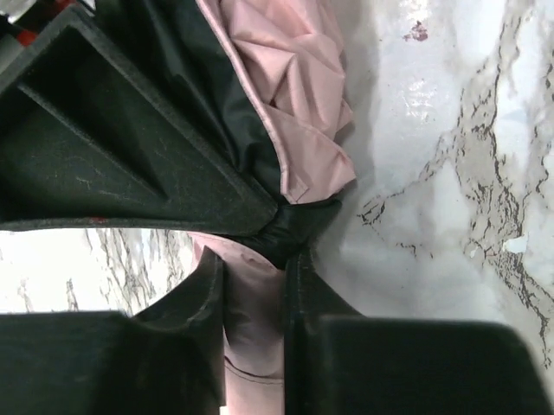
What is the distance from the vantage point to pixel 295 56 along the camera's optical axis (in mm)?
106

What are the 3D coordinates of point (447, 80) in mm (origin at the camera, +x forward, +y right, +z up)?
(120, 60, 47)

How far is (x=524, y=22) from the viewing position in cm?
10.7

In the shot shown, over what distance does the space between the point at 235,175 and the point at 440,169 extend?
76mm

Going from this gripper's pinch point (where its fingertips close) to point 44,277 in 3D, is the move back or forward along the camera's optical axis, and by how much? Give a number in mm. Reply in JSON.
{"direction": "forward", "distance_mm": 160}

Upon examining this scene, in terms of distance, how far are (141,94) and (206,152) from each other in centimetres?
2.5

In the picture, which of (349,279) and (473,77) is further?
(349,279)

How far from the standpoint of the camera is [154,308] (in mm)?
80

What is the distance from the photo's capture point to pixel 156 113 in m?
0.103

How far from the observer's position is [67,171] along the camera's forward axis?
105 mm

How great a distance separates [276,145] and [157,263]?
0.148 metres

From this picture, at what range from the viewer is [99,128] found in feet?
0.332

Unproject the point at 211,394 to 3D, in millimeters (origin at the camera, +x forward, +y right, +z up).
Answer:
(84, -17, -46)

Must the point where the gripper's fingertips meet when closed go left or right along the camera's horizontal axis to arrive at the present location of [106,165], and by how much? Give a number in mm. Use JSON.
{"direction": "left", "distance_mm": 48}

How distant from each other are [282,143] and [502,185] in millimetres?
77

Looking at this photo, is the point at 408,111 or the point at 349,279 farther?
the point at 349,279

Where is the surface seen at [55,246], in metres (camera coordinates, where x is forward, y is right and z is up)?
(0.289, -0.193, -0.030)

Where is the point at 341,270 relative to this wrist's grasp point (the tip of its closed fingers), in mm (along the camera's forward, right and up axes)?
(3, 34, -8)

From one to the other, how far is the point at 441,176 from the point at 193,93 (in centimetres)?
9.2

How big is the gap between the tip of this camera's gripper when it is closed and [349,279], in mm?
39

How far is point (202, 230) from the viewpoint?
11.5cm

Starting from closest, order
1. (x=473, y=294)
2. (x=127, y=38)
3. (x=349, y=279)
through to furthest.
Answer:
1. (x=127, y=38)
2. (x=473, y=294)
3. (x=349, y=279)

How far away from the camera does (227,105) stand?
0.105 meters

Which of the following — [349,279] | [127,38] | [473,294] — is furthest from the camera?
[349,279]

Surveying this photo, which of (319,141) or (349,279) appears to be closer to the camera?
(319,141)

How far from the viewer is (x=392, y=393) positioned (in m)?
0.031

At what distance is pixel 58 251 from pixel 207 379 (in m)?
0.272
